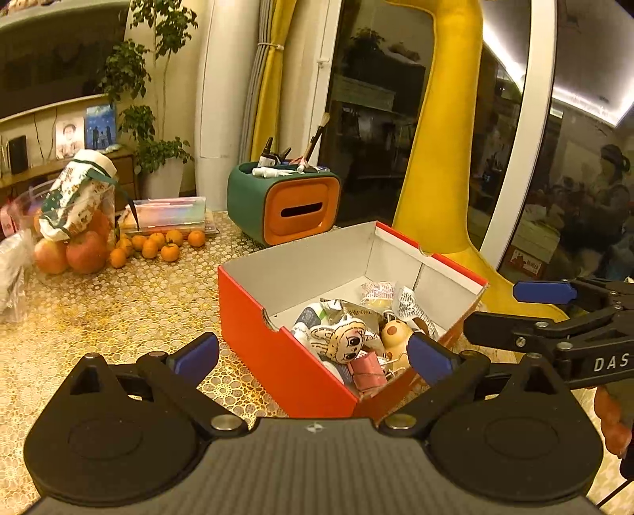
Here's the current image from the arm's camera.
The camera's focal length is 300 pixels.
- the table at 119,309 depth value: 14.4 in
- the cream rabbit-face toy at 344,337 depth value: 11.1 in
- point 130,258 depth value: 19.0 in
- point 488,300 depth value: 22.8 in
- point 360,18 depth value: 56.6 in
- point 356,291 depth value: 19.1 in
